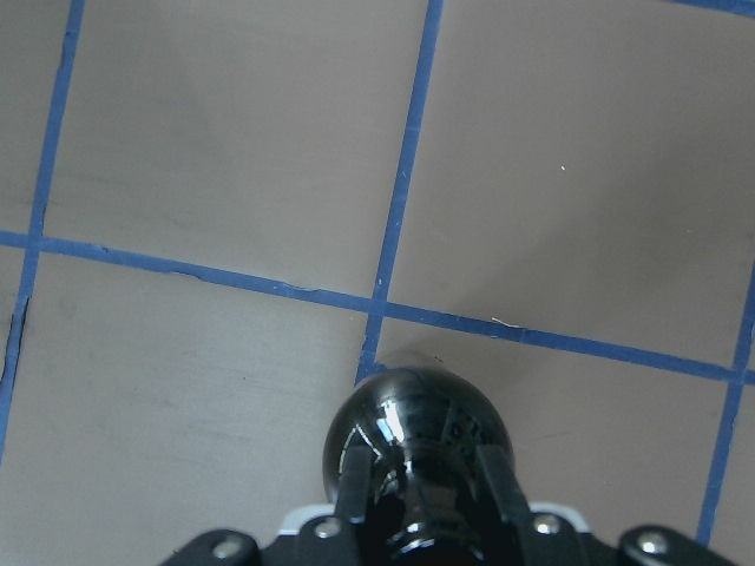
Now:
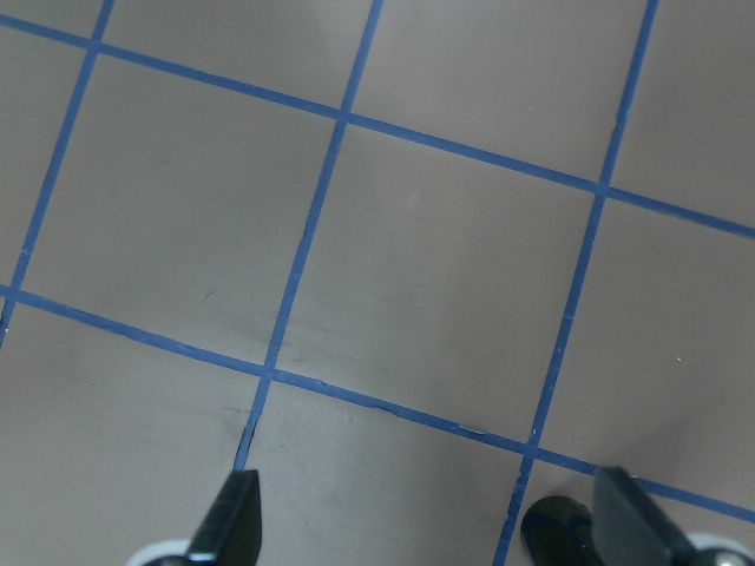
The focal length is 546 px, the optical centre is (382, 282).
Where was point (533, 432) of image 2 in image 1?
[379, 283]
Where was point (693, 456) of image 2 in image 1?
[588, 293]
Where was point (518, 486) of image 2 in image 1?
[365, 352]
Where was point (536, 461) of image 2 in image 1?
[385, 319]
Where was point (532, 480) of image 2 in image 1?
[383, 343]
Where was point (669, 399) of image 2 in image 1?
[551, 222]
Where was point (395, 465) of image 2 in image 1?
[207, 342]
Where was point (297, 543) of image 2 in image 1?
[95, 451]
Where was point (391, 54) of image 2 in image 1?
out of view
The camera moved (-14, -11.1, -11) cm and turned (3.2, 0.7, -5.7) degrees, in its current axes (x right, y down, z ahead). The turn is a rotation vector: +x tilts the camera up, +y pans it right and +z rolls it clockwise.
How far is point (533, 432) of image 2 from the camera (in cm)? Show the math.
Same point in image 1: (379, 283)
Lens distortion: small
Corrected for the turn = (379, 283) rotated by (-3.2, -0.7, 5.7) degrees = (371, 313)
Shift in x = 371 - 533 = -162 px
Pixels from centre = 371 - 382 = -11 px
Depth = (focal length * move right - pixels from centre * move ahead) / shift = (546 * (-14) - (-11) * (-11)) / (-162) = (-7644 - 121) / (-162) = -7765 / (-162) = 47.9 cm
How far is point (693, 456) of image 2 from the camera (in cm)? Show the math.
Same point in image 1: (588, 293)
Lens distortion: small
Corrected for the turn = (588, 293) rotated by (-3.2, -0.7, 5.7) degrees = (578, 343)
Shift in x = 578 - 693 = -115 px
Pixels from centre = 578 - 382 = 196 px
Depth = (focal length * move right - pixels from centre * move ahead) / shift = (546 * (-14) - 196 * (-11)) / (-115) = (-7644 - (-2156)) / (-115) = -5488 / (-115) = 47.7 cm
